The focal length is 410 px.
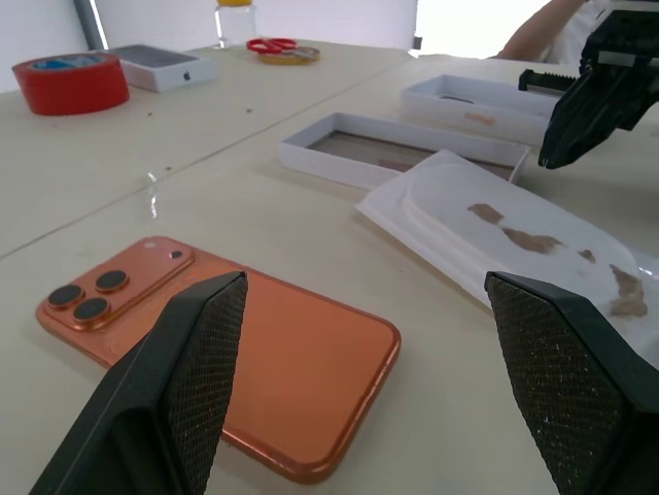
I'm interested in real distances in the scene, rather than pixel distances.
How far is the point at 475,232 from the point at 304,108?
1.003ft

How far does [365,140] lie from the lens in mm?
379

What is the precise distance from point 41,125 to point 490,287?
51.0 centimetres

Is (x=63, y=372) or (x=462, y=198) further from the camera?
(x=462, y=198)

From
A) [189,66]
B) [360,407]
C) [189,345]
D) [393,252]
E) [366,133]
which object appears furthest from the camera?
[189,66]

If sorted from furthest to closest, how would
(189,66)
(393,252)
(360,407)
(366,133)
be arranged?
(189,66) → (366,133) → (393,252) → (360,407)

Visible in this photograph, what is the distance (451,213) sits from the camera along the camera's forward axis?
0.769ft

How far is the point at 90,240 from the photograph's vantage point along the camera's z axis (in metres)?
0.253

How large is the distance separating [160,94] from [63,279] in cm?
38.3

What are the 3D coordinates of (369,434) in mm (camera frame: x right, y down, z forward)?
(14, 65, 145)

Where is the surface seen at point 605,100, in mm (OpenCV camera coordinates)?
(157, -86, 227)

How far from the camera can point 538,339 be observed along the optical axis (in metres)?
0.080

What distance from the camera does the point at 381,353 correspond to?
168 millimetres

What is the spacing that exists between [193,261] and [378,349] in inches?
4.43

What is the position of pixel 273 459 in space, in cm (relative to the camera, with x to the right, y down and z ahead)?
(-1.8, 6.8, 13.4)

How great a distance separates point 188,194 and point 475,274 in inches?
8.18

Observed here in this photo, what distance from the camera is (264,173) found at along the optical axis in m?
0.327

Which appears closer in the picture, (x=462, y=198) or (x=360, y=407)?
(x=360, y=407)

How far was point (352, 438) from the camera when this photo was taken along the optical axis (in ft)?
0.465

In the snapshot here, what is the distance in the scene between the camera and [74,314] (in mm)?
186

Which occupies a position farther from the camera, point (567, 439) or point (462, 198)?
point (462, 198)

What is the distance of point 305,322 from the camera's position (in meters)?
0.183

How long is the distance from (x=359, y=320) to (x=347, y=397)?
4.1cm
